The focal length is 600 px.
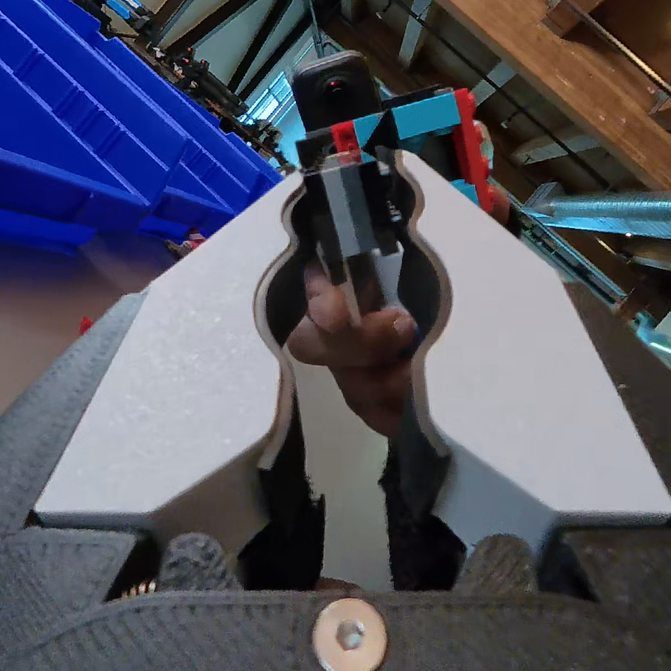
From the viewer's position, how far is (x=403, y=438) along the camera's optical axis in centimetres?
8.5

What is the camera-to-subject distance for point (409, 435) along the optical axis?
81 millimetres

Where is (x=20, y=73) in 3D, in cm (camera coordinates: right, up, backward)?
(-22.8, 19.3, -41.5)

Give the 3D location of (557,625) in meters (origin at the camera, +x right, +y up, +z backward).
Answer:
(0.019, -0.024, -0.056)

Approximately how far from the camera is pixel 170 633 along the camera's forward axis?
0.184ft

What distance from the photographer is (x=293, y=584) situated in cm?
27.8

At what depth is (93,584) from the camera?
63mm

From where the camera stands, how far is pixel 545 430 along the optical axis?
7.5 cm

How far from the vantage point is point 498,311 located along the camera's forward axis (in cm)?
9.0

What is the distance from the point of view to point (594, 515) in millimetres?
67

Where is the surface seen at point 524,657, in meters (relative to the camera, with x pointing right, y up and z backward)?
(0.016, -0.025, -0.054)

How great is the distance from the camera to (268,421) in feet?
0.252
